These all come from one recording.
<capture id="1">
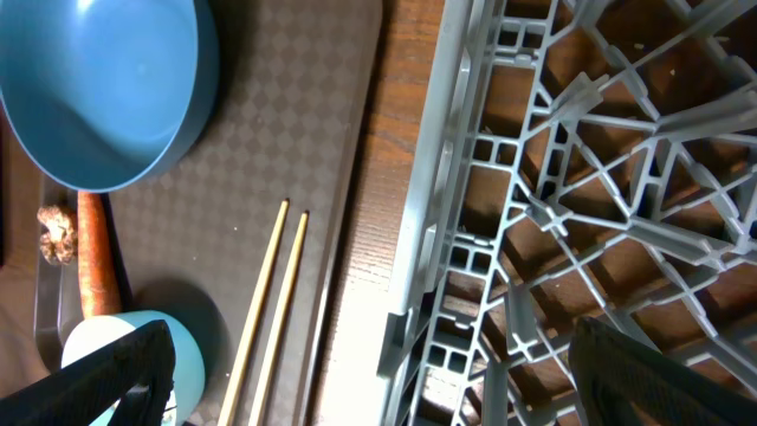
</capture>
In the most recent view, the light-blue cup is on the left.
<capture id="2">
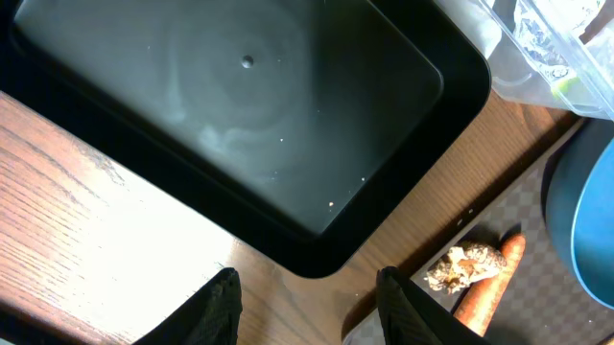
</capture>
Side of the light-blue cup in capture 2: right.
